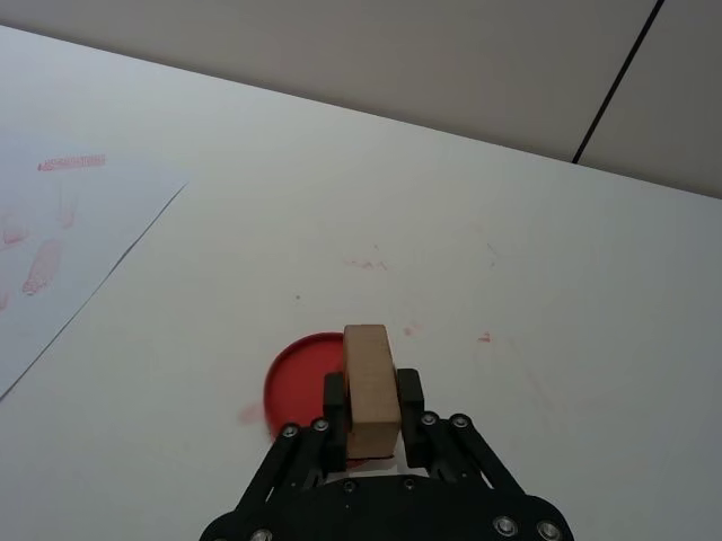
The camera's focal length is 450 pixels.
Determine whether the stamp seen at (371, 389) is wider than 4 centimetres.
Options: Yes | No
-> No
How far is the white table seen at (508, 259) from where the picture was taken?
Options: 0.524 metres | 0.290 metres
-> 0.290 metres
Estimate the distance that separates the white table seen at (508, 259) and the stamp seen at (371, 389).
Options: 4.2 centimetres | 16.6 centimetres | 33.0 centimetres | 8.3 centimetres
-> 16.6 centimetres
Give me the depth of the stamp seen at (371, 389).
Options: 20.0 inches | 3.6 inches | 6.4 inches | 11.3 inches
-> 6.4 inches
